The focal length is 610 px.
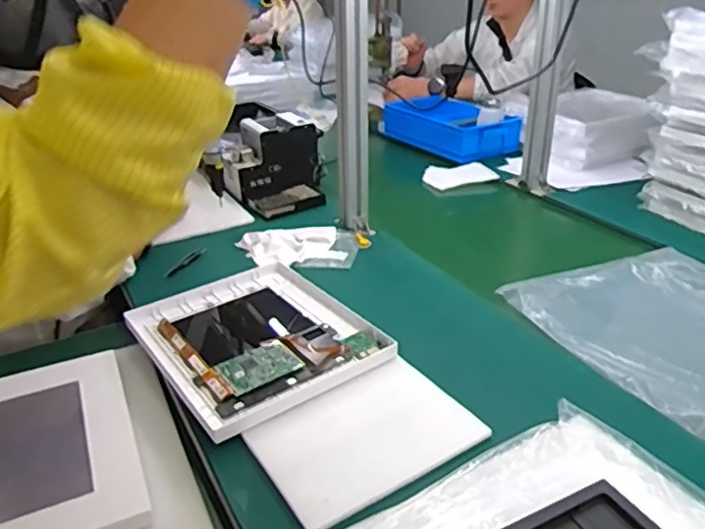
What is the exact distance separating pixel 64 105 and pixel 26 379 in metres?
0.573

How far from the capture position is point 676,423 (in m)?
0.668

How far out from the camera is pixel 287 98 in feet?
6.307

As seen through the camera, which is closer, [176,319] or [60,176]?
[60,176]

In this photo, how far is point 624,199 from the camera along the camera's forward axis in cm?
122.7

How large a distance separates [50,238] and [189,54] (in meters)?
0.132

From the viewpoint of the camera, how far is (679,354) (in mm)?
792

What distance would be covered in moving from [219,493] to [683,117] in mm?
953

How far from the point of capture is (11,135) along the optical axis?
1.107 ft

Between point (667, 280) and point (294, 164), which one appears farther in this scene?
point (294, 164)

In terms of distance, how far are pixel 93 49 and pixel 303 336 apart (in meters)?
0.527

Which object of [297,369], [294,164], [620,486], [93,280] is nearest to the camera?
[93,280]

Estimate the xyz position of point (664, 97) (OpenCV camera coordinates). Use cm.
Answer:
(55.1, -29.4, 108.5)

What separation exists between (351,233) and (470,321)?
1.056 ft

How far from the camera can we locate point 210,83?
1.127 ft

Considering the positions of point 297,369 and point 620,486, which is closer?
point 620,486

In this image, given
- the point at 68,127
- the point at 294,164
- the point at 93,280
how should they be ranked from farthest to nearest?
the point at 294,164
the point at 93,280
the point at 68,127

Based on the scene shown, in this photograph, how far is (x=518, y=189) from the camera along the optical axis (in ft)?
4.384

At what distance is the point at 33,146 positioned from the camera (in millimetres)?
340

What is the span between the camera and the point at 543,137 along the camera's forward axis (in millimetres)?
1272

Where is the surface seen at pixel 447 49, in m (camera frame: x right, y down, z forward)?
(0.328, -0.742, 2.121)

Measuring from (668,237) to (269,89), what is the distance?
4.108 ft

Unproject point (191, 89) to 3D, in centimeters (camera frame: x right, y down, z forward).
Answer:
(-8.8, -9.5, 33.5)
